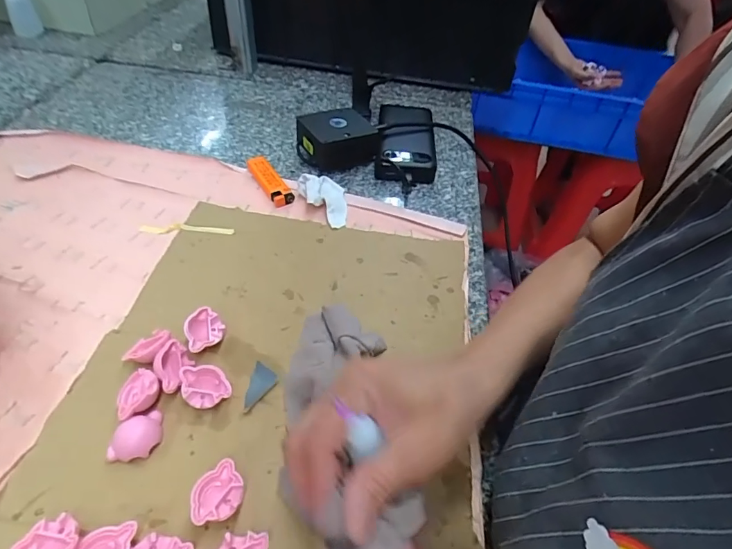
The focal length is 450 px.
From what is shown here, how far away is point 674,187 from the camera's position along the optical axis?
22.5cm

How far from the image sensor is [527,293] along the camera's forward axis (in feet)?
1.136

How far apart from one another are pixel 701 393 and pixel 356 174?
438mm

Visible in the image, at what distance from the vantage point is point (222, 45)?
771 mm

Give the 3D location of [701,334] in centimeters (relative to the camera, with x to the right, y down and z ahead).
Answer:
(13.2, 2.4, 17.8)

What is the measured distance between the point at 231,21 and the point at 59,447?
0.617 meters

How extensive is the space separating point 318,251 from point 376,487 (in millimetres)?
255

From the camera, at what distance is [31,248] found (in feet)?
1.381

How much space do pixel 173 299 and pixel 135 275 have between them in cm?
5.6

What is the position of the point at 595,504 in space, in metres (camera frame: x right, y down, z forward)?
(0.097, 0.097, 0.191)

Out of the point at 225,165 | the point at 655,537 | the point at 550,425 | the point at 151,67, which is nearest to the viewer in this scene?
the point at 655,537

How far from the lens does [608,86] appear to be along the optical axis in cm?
129.0

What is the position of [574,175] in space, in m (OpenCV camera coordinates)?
(0.648, -0.308, 1.397)

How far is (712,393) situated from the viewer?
0.171 metres

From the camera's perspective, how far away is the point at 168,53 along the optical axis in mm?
803

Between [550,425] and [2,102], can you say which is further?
[2,102]

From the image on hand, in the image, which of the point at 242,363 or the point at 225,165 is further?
the point at 225,165

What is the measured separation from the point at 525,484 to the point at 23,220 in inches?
19.85

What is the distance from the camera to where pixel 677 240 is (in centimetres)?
21.0

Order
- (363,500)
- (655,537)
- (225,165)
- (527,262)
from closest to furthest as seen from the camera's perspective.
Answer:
(655,537)
(363,500)
(225,165)
(527,262)

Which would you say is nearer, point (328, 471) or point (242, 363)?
point (328, 471)

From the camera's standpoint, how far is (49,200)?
1.528 feet

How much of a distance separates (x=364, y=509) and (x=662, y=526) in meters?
0.123
